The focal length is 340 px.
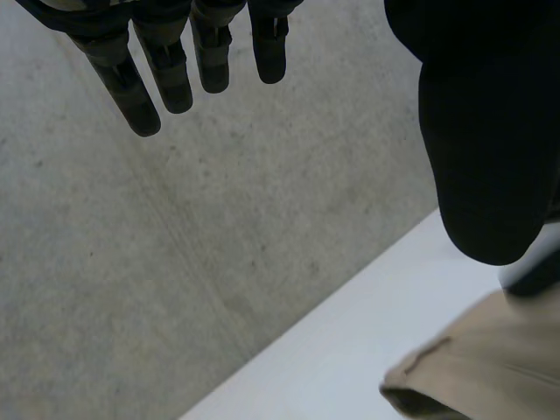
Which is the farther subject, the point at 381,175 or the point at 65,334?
the point at 381,175

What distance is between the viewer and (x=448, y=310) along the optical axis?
1.470 ft

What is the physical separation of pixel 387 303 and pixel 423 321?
4.28 inches

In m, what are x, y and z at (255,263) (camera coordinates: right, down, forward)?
(-0.052, 0.102, 0.687)

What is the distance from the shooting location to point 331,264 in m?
0.758

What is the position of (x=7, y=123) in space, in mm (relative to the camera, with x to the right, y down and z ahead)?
(-444, -145, 553)

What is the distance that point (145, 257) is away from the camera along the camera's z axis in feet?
1.985

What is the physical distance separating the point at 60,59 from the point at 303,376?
2.190 ft

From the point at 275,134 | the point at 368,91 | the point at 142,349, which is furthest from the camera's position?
the point at 368,91

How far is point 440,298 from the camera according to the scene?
484 mm

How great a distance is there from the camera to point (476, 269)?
504 mm

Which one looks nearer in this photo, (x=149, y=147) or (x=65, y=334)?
(x=65, y=334)

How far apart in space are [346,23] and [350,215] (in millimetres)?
517

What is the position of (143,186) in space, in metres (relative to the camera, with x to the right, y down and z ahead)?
(-0.251, -0.048, 0.624)

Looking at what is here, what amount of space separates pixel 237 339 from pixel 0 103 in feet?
1.861

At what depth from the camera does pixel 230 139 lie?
71.0 centimetres

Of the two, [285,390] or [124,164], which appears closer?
[285,390]

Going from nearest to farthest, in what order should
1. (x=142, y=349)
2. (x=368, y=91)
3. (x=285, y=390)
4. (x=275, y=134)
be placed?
(x=285, y=390) < (x=142, y=349) < (x=275, y=134) < (x=368, y=91)

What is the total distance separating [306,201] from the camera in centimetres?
76.0

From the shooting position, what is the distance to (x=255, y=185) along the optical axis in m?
0.716

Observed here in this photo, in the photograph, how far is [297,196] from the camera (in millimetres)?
753

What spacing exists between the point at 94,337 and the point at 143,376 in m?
0.104

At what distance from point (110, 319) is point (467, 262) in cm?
58.7
